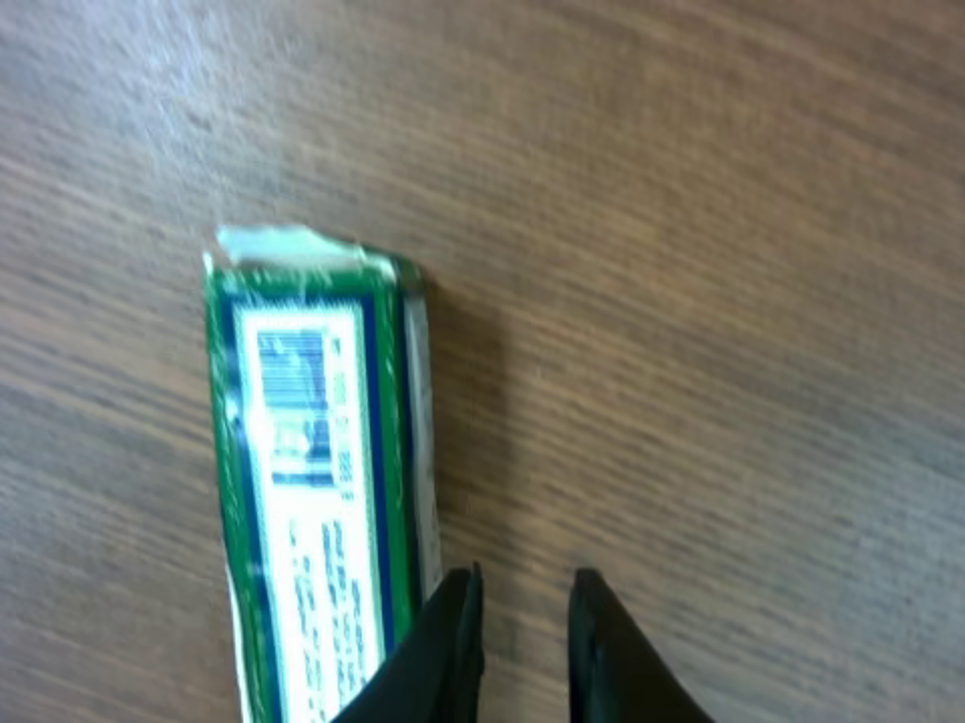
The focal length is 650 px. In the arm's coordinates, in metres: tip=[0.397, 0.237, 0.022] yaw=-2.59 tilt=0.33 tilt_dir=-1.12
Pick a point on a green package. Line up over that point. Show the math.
Green package: at (314, 300)
Spot straight below the gripper: (519, 522)
Error right in the image ≈ -0.029 m
Error up in the image ≈ 0.043 m
Image right, in the arm's axes = (cos(yaw), sin(yaw)) = (cos(-2.59), sin(-2.59)) = (-0.852, -0.524)
Image up, in the arm's axes = (-sin(yaw), cos(yaw)) = (0.524, -0.852)
Move = error right × image right + error up × image up = -0.029 × (-0.852, -0.524) + 0.043 × (0.524, -0.852) = (0.047, -0.021) m
Goal = tip + move = (0.397, 0.237) + (0.047, -0.021) = (0.444, 0.216) m
Length of the move = √(0.047² + (-0.021)²) = 0.051 m
Lined up already (within 0.02 m)? 0.051 ≥ 0.02, so no
